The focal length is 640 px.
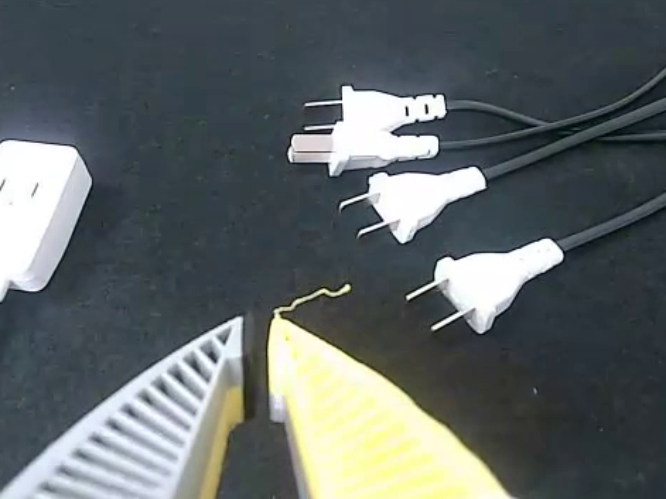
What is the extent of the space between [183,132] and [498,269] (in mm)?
138

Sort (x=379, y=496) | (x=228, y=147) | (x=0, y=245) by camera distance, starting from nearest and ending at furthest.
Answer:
(x=379, y=496)
(x=0, y=245)
(x=228, y=147)

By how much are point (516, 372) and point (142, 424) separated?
0.458ft

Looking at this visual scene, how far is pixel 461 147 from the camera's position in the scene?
0.26m

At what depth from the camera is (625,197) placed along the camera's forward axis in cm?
24.7

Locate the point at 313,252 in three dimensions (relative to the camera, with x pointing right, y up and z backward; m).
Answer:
(-0.007, -0.001, -0.232)

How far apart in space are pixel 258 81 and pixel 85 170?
0.287 ft

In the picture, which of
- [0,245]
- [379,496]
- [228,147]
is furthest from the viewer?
[228,147]

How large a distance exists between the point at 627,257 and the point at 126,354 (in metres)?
0.17

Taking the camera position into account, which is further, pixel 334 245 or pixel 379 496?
pixel 334 245

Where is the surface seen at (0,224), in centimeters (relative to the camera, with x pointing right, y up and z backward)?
(-11.4, 0.9, -21.3)

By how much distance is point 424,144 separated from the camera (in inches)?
9.90

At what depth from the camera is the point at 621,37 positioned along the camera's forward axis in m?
0.30

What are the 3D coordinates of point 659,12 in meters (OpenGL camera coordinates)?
(0.153, 0.112, -0.307)

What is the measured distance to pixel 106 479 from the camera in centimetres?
8.9

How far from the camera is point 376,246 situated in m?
0.23

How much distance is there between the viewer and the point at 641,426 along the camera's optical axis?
0.20 meters

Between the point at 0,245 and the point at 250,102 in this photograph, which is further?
the point at 250,102

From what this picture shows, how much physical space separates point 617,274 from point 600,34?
0.427ft

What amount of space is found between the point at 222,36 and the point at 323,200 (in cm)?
10.8

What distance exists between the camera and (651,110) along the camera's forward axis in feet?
0.88

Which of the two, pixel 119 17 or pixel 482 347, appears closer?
pixel 482 347

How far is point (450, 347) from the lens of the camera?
8.41 inches
